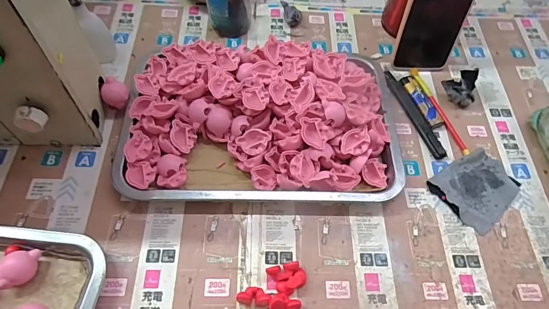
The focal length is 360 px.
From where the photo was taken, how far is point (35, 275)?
0.330 m

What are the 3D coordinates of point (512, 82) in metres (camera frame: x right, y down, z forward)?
(0.323, -0.099, 0.491)

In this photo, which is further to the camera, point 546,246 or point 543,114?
point 543,114

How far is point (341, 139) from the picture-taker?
1.307 feet

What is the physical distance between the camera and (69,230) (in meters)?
0.359

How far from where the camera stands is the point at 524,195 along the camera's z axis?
41.1cm

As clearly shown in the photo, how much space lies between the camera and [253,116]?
407 millimetres

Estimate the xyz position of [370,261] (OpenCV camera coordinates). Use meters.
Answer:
(0.097, 0.108, 0.366)

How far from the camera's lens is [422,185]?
41.0 centimetres

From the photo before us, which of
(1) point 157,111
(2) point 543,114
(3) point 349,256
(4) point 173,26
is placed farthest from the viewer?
(4) point 173,26

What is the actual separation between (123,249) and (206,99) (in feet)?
0.585

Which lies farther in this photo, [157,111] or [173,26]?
[173,26]

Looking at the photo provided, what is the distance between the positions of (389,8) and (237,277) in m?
0.422

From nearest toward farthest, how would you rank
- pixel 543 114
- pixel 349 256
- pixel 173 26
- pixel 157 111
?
pixel 349 256, pixel 157 111, pixel 543 114, pixel 173 26

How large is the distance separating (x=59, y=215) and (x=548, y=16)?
719 millimetres

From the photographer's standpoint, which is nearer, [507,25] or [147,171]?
[147,171]

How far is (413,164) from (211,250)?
249 millimetres

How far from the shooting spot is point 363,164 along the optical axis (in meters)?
0.392

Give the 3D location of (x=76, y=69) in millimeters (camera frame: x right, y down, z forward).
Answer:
(-193, -83, 354)

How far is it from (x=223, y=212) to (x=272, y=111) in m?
0.124

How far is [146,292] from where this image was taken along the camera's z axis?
1.108 ft

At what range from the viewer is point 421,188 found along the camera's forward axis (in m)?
0.408

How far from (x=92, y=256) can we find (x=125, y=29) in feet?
1.042
